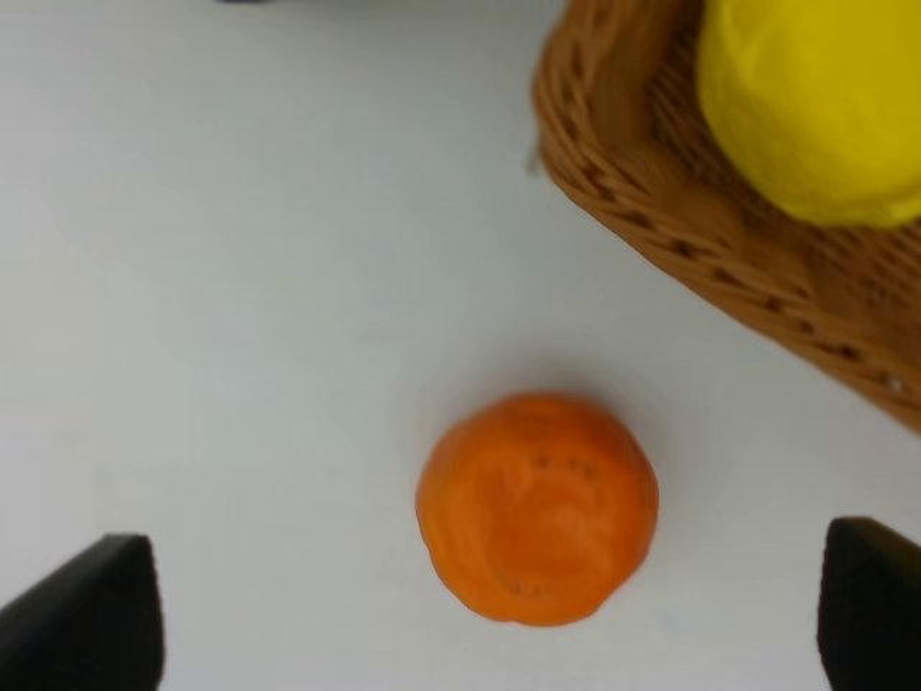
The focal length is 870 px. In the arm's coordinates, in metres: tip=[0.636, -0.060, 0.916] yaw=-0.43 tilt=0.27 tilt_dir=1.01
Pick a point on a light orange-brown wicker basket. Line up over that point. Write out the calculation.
Light orange-brown wicker basket: pixel (845, 277)
Where the gripper would land: (435, 364)
Error right in the image ~ 0.133 m
Error up in the image ~ 0.030 m
Image right, in the arm's axes = (cos(yaw), sin(yaw)) = (cos(-0.43), sin(-0.43)) = (0.909, -0.417)
Image up, in the arm's axes = (-sin(yaw), cos(yaw)) = (0.417, 0.909)
Move = error right * image right + error up * image up = 0.133 * (0.909, -0.417) + 0.030 * (0.417, 0.909) = (0.133, -0.028) m
Goal = tip + move = (0.636, -0.060) + (0.133, -0.028) = (0.769, -0.088) m
Distance to move = sqrt(0.133**2 + (-0.028)**2) = 0.136 m
Lined up before moving (within 0.02 m)? 0.136 >= 0.02, so no
